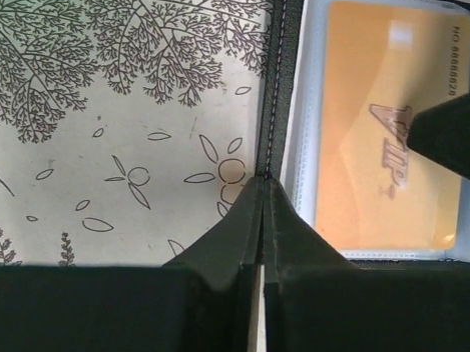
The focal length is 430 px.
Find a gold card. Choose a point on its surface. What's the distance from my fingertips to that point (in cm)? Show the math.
Where the fingertips would meet: at (265, 187), depth ~ 14.9 cm
Gold card: at (398, 48), depth ~ 14.8 cm
Ahead = object depth - fingertip depth = 14.8 - 14.9 = -0.1 cm
Right of the fingertips ~ 4.6 cm
Down from the fingertips ~ -4.8 cm
Total distance = sqrt(ahead**2 + right**2 + down**2) = sqrt((-0.1)**2 + 4.6**2 + (-4.8)**2) = 6.6 cm
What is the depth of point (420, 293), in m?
0.032
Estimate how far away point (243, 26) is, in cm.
15.2
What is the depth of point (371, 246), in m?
0.151
